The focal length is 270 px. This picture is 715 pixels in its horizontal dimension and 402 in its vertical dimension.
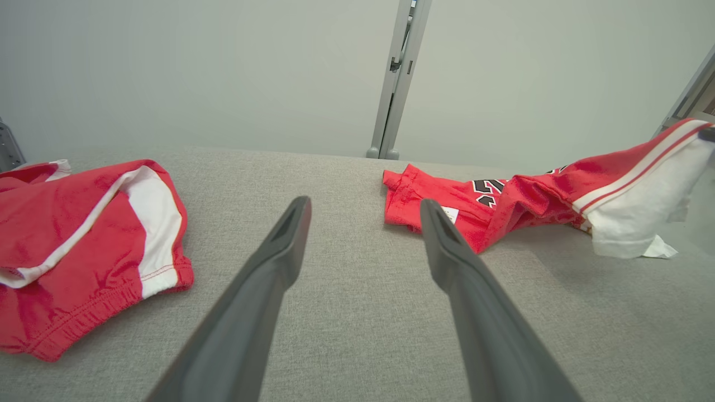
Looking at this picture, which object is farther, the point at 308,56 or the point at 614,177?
the point at 308,56

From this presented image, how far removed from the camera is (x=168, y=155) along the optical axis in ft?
1.27

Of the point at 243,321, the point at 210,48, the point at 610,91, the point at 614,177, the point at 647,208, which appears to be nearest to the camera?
the point at 243,321

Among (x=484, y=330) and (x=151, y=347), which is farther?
(x=151, y=347)

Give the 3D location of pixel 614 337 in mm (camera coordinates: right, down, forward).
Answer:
(246, 139, 248)

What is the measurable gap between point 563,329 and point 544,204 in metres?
0.13

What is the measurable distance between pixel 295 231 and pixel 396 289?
190 millimetres

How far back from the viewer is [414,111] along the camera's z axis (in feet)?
2.67

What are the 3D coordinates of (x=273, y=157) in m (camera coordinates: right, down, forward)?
(-0.134, -0.056, 0.437)

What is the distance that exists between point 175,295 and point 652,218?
41.0 centimetres

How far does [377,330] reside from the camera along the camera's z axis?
216mm

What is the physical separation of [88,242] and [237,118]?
1.953 feet

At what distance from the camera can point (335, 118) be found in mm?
781

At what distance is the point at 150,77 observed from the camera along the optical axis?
25.47 inches

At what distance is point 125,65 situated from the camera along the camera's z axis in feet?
2.04

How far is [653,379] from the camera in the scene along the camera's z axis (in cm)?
22.3

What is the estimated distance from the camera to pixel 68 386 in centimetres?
15.2

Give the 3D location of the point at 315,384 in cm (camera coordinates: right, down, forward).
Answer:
(-2.8, 12.9, 18.1)

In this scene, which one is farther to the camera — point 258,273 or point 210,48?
point 210,48

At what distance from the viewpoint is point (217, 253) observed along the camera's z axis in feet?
0.81

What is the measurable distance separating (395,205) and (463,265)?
0.849 feet

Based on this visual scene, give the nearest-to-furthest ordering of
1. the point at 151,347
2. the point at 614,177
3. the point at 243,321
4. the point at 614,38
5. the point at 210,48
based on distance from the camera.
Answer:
the point at 243,321, the point at 151,347, the point at 614,177, the point at 210,48, the point at 614,38

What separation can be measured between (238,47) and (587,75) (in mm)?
1012
